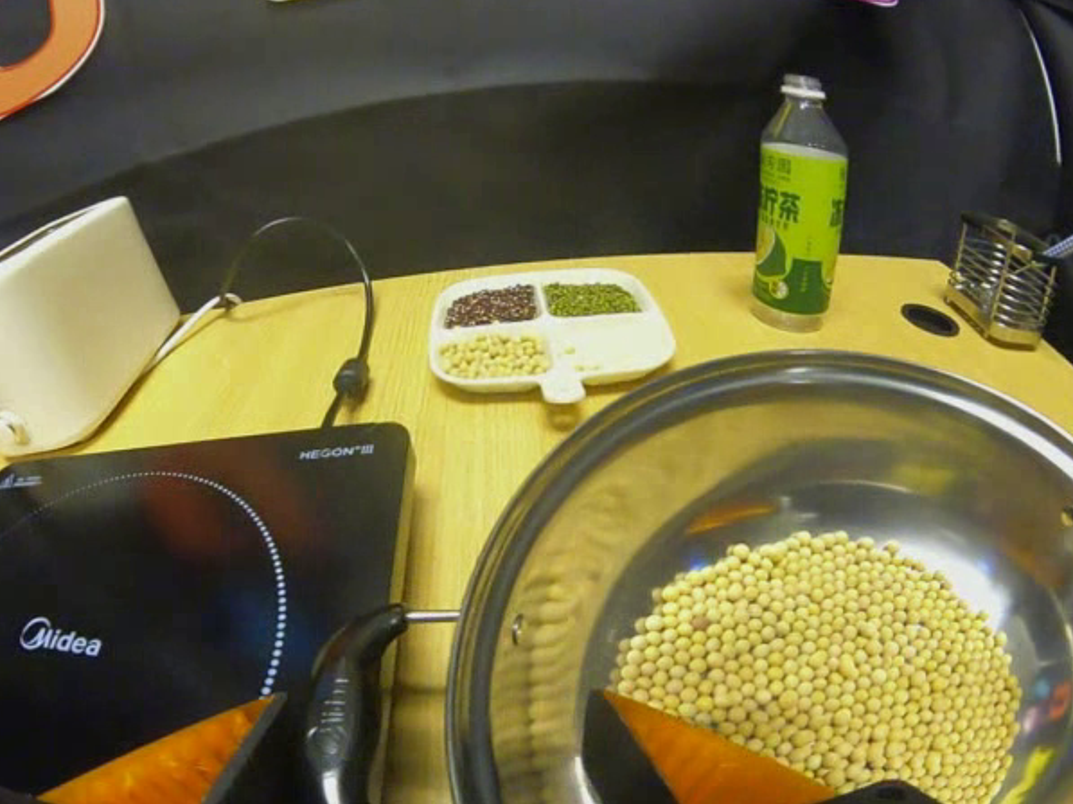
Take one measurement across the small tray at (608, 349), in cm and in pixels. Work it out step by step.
True size ≈ 15.9 cm
Opposite edges: (428, 336), (673, 336)
Size in the image = 673 − 428 = 245 px
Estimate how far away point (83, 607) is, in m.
0.187
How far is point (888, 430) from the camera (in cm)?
18.7
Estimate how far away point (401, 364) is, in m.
0.382
